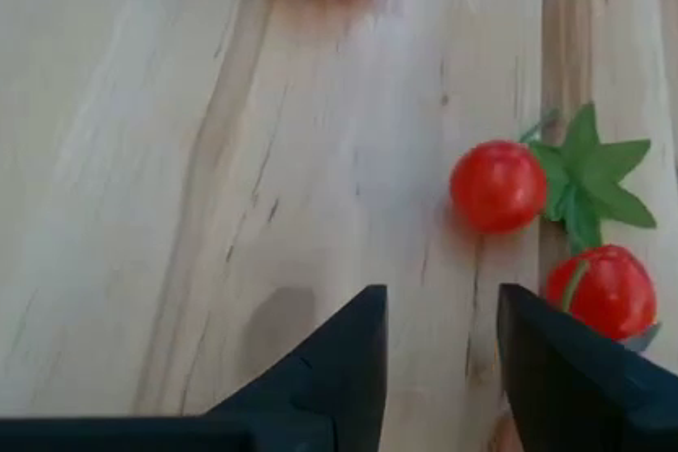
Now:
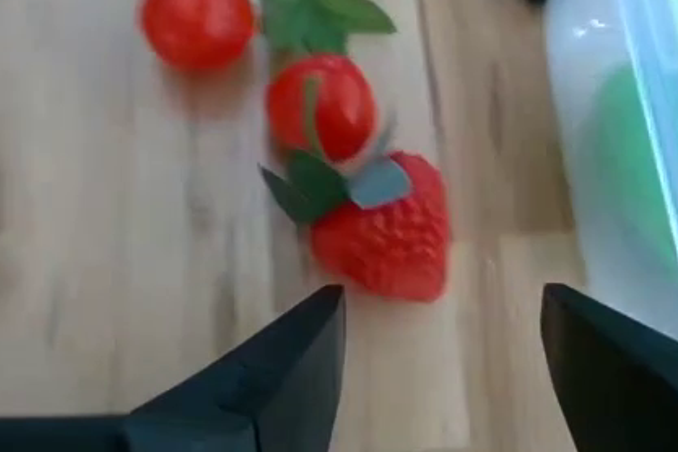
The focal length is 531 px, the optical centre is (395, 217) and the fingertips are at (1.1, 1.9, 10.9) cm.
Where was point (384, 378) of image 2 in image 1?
out of view
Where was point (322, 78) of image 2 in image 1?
[614, 270]
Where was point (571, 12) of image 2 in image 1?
out of view
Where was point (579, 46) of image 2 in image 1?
out of view
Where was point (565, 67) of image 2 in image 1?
out of view
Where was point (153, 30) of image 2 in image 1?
[464, 196]
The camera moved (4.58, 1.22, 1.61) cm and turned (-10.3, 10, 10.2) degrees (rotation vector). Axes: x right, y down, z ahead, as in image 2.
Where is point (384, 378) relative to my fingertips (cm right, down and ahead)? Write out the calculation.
In image 1: out of view, so can't triangulate
Depth: about 12.6 cm
Right of the camera = (x - centre x) * depth / focal length = (384 - 395) * 12.6 / 531 = -0.3 cm
Down from the camera = (y - centre y) * depth / focal length = (378 - 217) * 12.6 / 531 = 3.8 cm
From the fingertips = (right, down, depth) - fingertips = (-0.3, 3.8, 12.6) - (1.1, 1.9, 10.9) = (-1.4, 1.9, 1.7) cm
Between the fingers? no
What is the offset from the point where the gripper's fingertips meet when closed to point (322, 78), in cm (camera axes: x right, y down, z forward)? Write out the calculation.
In image 1: (614, 270)
Lens distortion: small
Corrected for the turn = (614, 270) rotated by (10.3, -10, -10.2) degrees = (510, 145)
Parallax in x = 510 - 322 = 188 px
Pixels from centre = 510 - 395 = 115 px
Depth = (focal length * move right - pixels from centre * move ahead) / parallax = (531 * 4.58 - 115 * 1.61) / 188 = (2431.98 - 185.15) / 188 = 2246.83 / 188 = 12.0 cm
Right of the camera = (x - centre x) * depth / focal length = (322 - 395) * 12.0 / 531 = -1.6 cm
Down from the camera = (y - centre y) * depth / focal length = (78 - 217) * 12.0 / 531 = -3.1 cm
From the fingertips = (right, down, depth) - fingertips = (-1.6, -3.1, 12.0) - (1.1, 1.9, 10.9) = (-2.7, -5.0, 1.1) cm
Between the fingers? no
